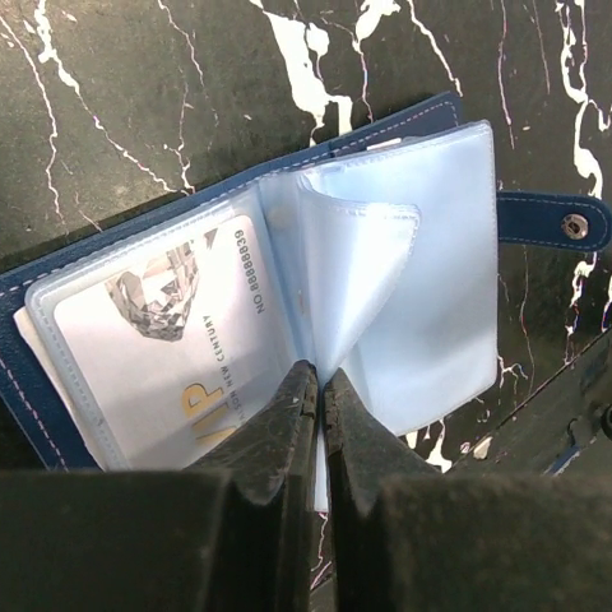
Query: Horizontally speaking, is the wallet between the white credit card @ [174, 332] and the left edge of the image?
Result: no
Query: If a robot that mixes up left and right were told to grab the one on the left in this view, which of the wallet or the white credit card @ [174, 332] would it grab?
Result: the wallet
